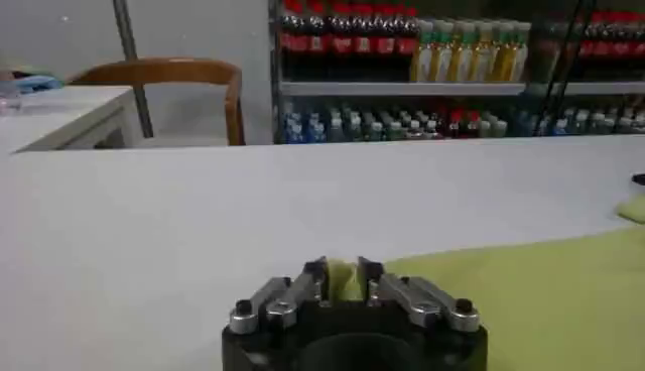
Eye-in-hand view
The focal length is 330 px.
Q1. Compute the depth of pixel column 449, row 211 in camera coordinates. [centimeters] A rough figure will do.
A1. 30 centimeters

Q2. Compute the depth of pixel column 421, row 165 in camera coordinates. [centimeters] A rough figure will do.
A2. 38 centimeters

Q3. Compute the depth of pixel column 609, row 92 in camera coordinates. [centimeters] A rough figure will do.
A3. 126 centimeters

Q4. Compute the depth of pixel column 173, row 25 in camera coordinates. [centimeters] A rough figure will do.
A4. 147 centimeters

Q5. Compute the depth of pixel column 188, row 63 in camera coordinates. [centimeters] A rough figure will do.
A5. 127 centimeters

